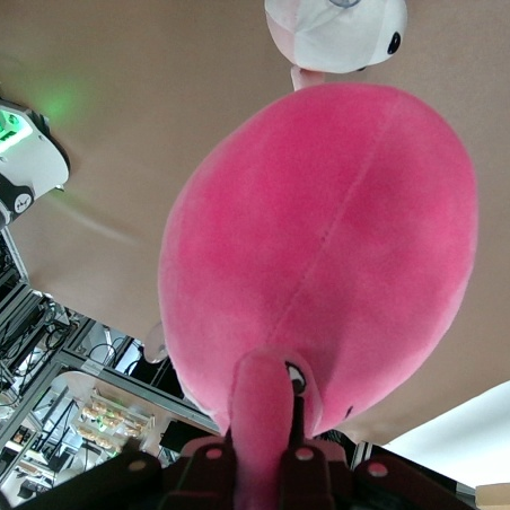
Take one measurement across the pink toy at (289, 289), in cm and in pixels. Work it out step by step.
Actual size ≈ 14.6 cm
Edge pixels: (195, 401), (437, 115)
Size in pixels = sqrt((437 - 195)^2 + (401 - 115)^2) = 375 px
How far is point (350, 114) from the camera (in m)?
0.17
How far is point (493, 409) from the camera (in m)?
0.98
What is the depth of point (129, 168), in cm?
77.3
